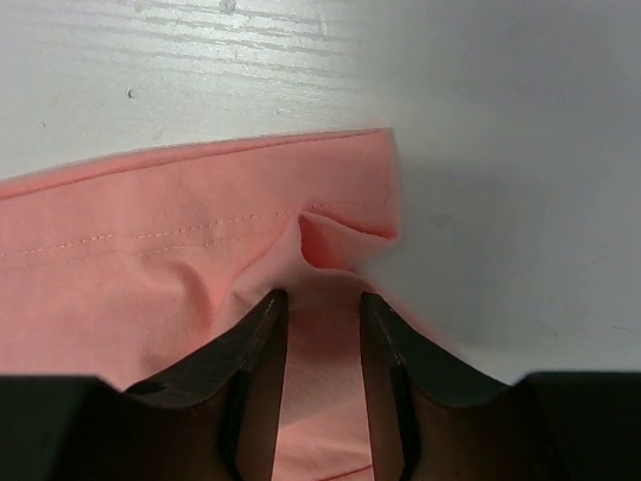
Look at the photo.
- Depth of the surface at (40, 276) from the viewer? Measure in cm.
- 16.0 cm from the camera.
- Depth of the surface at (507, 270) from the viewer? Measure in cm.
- 14.3 cm from the camera.
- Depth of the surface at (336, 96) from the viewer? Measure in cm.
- 12.9 cm from the camera.
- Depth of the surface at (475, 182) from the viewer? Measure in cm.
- 13.4 cm from the camera.
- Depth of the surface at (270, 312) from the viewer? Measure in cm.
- 12.0 cm from the camera.
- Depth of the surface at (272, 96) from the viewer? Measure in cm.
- 13.1 cm from the camera.
